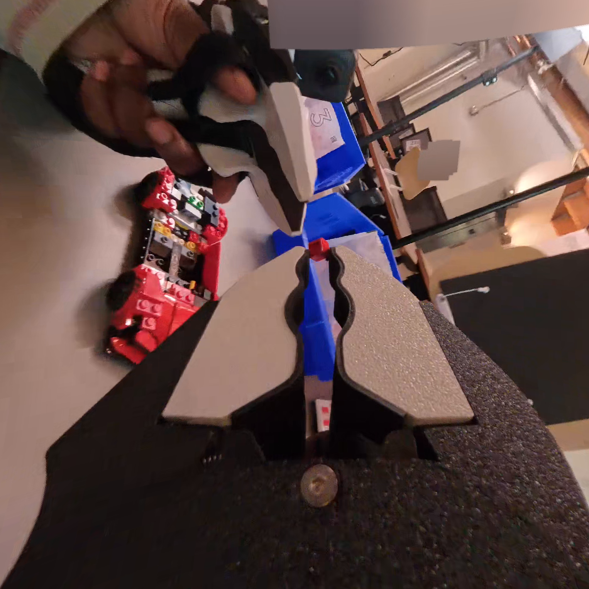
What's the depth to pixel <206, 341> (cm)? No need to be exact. 9
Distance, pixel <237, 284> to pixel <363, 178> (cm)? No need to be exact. 245
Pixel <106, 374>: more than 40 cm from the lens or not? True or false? False
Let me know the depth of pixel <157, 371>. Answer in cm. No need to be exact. 8
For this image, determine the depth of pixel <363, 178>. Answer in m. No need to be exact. 2.31
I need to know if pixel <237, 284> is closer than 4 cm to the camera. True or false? False
